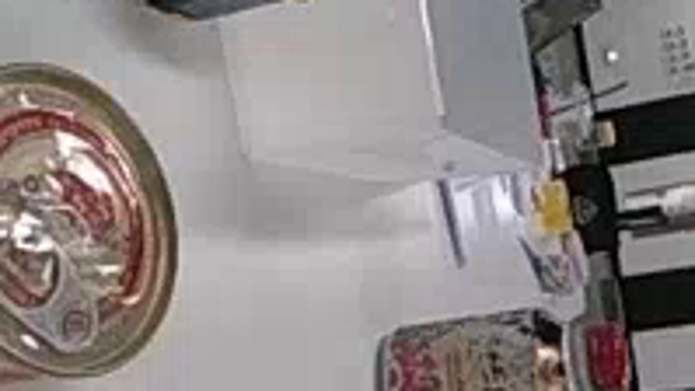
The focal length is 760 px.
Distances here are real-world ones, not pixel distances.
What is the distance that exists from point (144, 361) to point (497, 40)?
381 millimetres

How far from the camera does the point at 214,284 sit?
30.1cm

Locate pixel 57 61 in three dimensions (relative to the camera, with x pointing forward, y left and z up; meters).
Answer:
(0.252, 0.086, 0.040)

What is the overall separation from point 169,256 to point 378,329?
0.733 feet

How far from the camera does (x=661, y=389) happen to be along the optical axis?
760.7cm

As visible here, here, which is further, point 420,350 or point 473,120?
point 473,120

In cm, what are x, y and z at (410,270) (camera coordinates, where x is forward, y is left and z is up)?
(50.0, -4.2, -5.0)

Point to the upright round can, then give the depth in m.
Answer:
(12, 225), 0.183 m

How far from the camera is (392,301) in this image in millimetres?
460

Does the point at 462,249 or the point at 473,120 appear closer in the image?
the point at 473,120

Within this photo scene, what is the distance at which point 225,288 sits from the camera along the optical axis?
30.7 centimetres

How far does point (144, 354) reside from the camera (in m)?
0.258

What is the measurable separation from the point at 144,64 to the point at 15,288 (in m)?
0.128

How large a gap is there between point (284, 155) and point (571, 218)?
1.404m

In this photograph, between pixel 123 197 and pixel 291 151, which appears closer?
pixel 123 197

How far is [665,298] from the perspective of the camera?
7.582m

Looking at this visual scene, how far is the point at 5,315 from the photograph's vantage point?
6.90 inches

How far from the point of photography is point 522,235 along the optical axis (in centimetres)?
132.8
